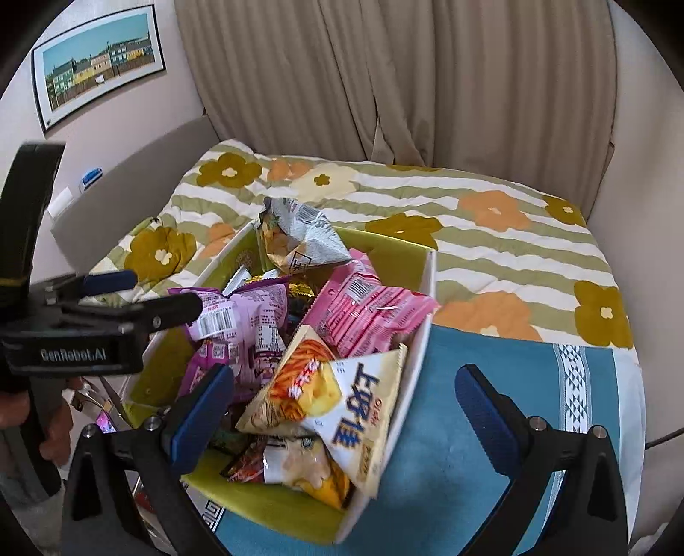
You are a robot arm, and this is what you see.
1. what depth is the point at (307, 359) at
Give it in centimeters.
18.1
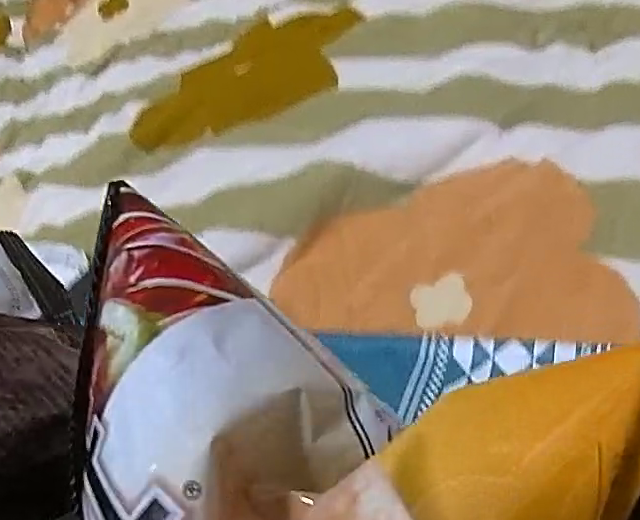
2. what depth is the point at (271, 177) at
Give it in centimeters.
57.0
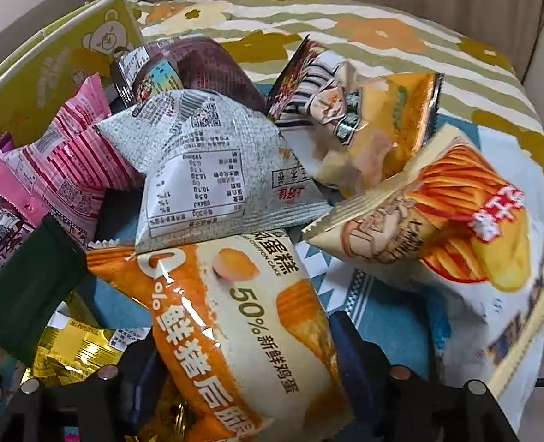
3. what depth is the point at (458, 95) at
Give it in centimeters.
49.8
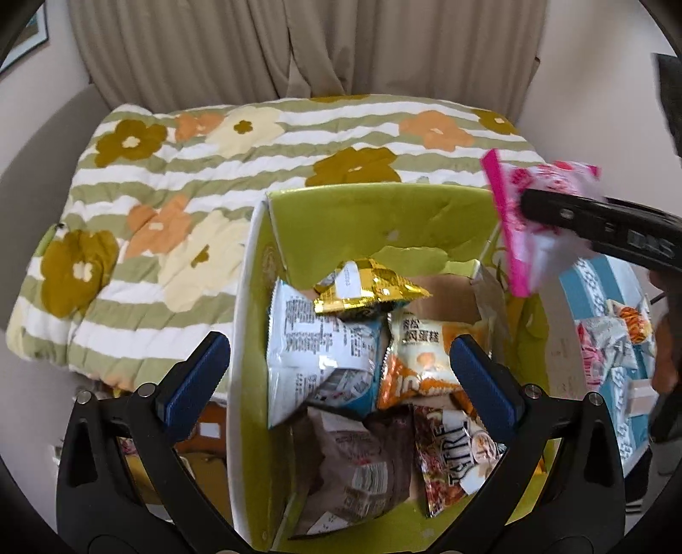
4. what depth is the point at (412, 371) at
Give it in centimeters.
21.3
